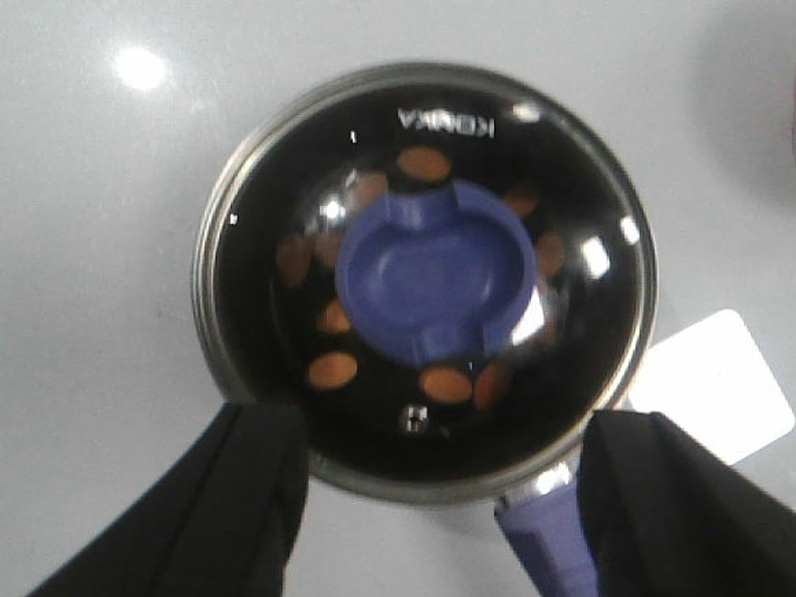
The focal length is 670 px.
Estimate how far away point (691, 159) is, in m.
0.350
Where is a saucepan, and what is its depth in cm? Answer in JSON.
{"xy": [426, 273], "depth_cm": 21.0}
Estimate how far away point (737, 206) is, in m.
0.350
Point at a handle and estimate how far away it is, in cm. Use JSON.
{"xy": [541, 529], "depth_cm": 25.8}
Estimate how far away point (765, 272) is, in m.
0.349
